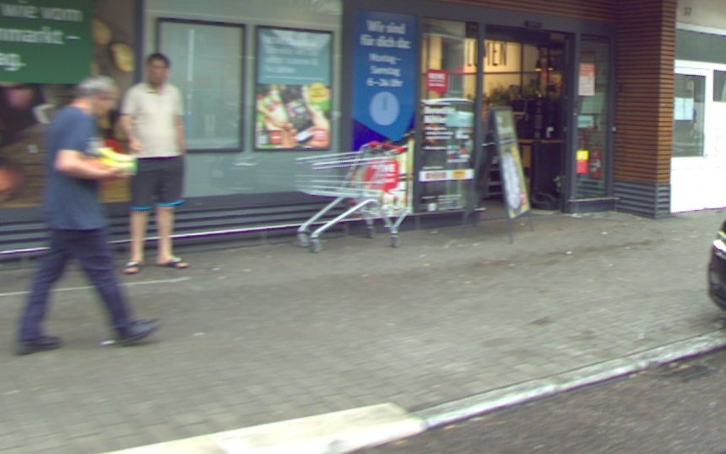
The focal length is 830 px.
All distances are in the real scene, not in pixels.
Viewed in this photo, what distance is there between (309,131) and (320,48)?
34.0 inches

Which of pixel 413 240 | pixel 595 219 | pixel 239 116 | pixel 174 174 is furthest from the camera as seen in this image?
pixel 595 219

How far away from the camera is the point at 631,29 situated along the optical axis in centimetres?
1098

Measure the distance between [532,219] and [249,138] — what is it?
13.0 feet

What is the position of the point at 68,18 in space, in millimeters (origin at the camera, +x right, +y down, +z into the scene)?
(-2550, -1766, 7579)

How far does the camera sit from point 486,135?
9.03 m

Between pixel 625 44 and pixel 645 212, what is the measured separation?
7.47 feet

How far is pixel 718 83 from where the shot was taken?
43.0 feet

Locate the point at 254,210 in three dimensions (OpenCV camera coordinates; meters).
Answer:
(-1.06, -0.17, 8.71)

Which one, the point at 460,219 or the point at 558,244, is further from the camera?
the point at 460,219

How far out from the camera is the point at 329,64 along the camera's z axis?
8.95 meters

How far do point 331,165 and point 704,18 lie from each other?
6193mm

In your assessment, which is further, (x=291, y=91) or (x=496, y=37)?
(x=496, y=37)

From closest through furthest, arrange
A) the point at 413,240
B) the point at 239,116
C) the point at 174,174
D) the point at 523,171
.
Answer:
the point at 174,174, the point at 239,116, the point at 413,240, the point at 523,171

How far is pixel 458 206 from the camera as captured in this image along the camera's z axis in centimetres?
1017

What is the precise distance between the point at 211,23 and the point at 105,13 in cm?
96

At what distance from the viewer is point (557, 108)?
12.1 metres

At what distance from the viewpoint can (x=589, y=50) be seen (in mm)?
11744

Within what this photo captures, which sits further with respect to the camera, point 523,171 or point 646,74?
point 646,74

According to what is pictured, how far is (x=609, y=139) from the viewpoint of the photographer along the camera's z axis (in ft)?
37.5

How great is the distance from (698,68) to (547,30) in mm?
2296

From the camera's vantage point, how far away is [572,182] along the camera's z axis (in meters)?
11.1

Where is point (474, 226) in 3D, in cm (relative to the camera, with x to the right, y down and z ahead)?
(134, 0, 992)
